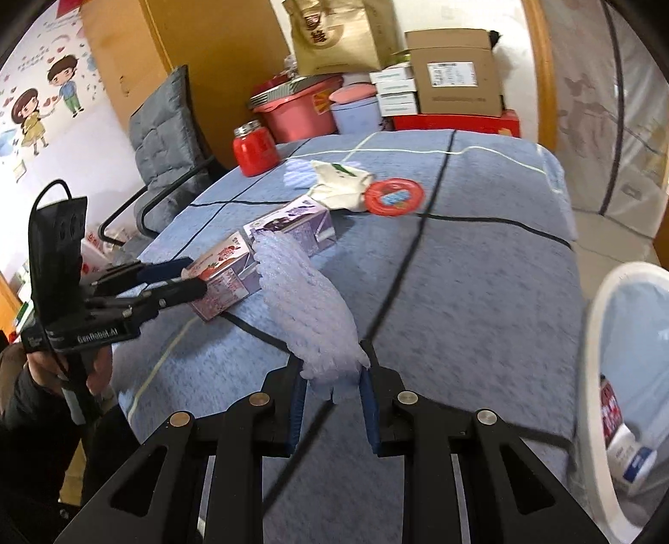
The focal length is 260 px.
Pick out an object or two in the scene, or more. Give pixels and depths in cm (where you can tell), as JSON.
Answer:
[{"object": "pale foam net sleeve", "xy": [314, 312]}, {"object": "grey chair", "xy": [160, 137], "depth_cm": 53.9}, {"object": "bin", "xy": [605, 337]}]

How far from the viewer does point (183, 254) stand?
330mm

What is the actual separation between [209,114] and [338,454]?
3.048ft

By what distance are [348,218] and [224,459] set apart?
0.242 meters

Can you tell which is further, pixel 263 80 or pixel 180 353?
pixel 263 80

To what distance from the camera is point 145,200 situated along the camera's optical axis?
0.652m

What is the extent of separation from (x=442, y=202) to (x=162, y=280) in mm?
286

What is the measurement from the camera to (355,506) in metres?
0.088

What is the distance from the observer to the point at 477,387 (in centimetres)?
11.5

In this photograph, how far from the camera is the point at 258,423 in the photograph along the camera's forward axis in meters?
0.069

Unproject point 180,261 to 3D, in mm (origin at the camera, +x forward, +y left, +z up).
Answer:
(223, 148, 11)

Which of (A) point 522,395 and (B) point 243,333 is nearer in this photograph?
(A) point 522,395

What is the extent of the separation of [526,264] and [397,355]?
4.73 inches

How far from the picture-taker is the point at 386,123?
2.532 feet

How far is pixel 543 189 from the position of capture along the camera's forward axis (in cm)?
22.4

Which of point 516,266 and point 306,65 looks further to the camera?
point 306,65

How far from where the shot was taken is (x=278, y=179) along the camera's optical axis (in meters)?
0.411

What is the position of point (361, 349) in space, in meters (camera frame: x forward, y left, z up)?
(0.112, -0.012, -0.034)
